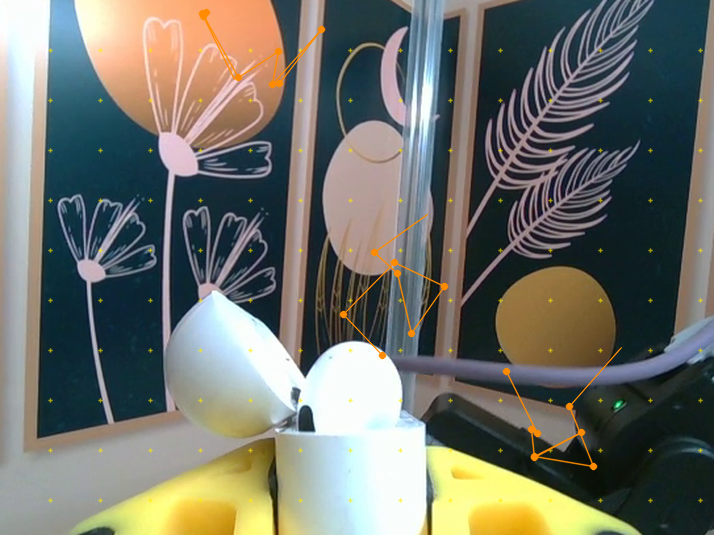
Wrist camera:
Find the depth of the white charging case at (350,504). 64 millimeters.
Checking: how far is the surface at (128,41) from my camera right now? 534 millimeters.
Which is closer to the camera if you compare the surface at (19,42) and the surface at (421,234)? The surface at (19,42).
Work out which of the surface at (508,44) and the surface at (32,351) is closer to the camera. The surface at (32,351).
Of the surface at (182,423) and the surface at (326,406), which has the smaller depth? The surface at (326,406).
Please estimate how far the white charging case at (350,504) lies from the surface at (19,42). 548 millimeters.
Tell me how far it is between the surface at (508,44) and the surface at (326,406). 863 millimeters.
